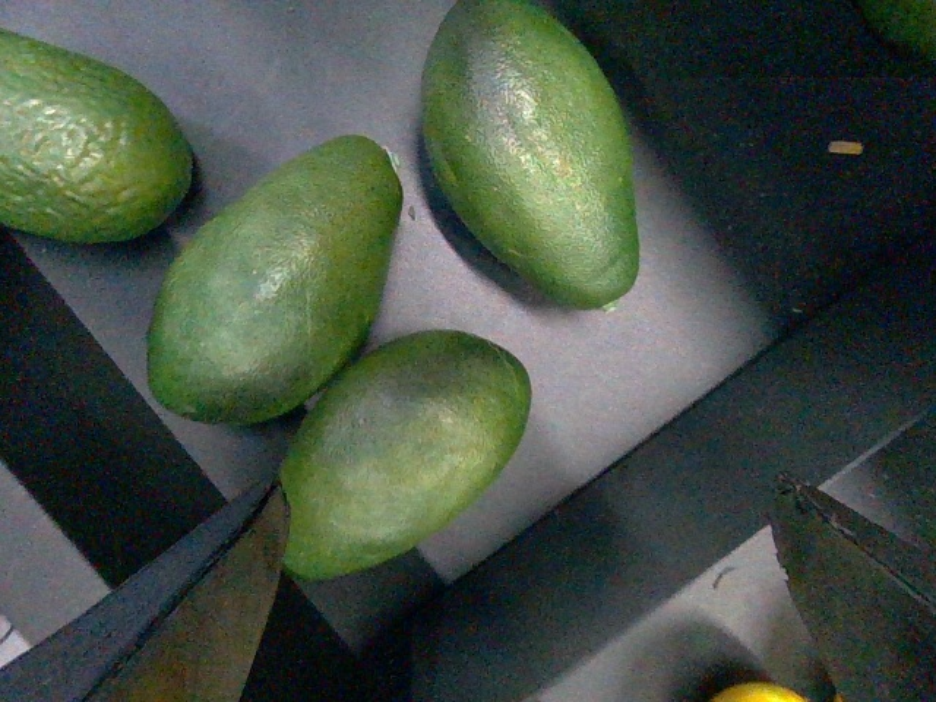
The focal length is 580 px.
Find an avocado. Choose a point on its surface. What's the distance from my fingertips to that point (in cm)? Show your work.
Where the fingertips would meet: at (514, 489), depth ≈ 10.0 cm
Avocado: at (268, 300), depth ≈ 14.9 cm
Ahead = object depth − fingertip depth = 14.9 − 10.0 = 4.9 cm
Right of the fingertips ≈ -5.9 cm
Down from the fingertips ≈ -3.7 cm
Straight-line distance = √(ahead² + right² + down²) = √(4.9² + (-5.9)² + (-3.7)²) = 8.5 cm
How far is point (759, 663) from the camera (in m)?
0.225
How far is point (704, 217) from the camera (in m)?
0.212
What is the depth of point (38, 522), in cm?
13.6
